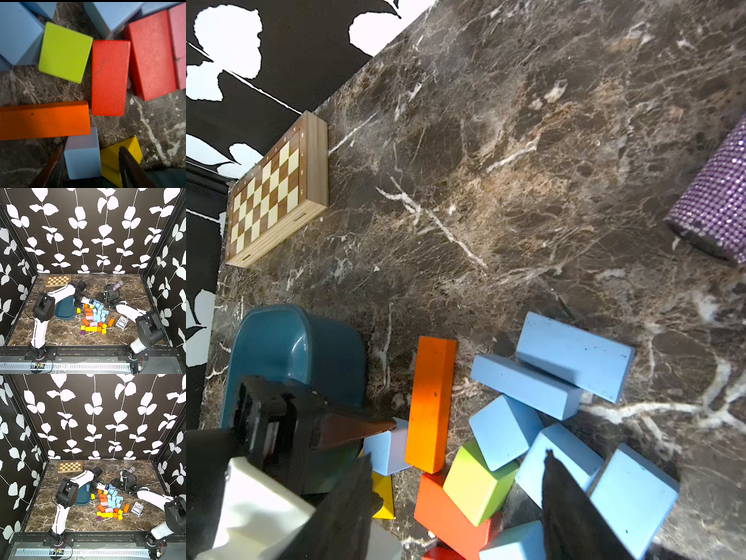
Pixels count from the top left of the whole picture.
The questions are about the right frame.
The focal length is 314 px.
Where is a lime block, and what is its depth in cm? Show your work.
Location: (478, 484)
Endpoints: (449, 469), (505, 498)
Span in pixels = sqrt((505 - 449)^2 + (498 - 469)^2) = 63 px
True span ≈ 3.7 cm
Depth = focal length * true span / span in pixels = 314 * 3.7 / 63 = 18.4 cm
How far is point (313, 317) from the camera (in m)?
0.283
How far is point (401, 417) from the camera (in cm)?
26.7
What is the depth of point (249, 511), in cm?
14.0
